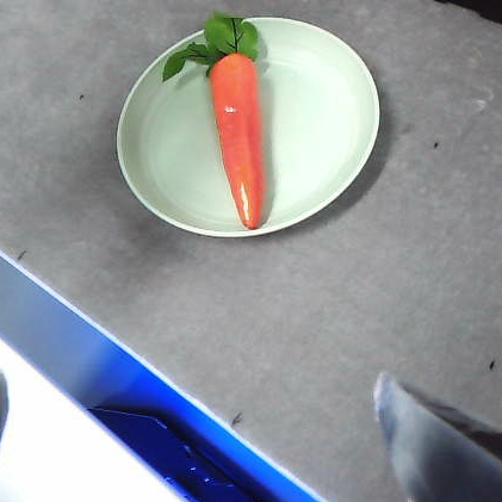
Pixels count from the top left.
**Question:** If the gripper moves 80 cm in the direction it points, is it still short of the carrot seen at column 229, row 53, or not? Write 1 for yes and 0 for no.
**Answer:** 0

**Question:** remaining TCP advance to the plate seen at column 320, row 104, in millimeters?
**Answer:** 329 mm more.

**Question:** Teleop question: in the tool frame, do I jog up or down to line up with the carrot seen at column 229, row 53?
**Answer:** It's up in the gripper's frame.

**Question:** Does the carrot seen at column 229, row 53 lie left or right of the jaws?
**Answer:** Right.

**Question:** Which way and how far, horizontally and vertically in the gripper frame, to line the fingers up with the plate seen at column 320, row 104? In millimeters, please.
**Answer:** Move the gripper 98 mm to the right and 51 mm up.

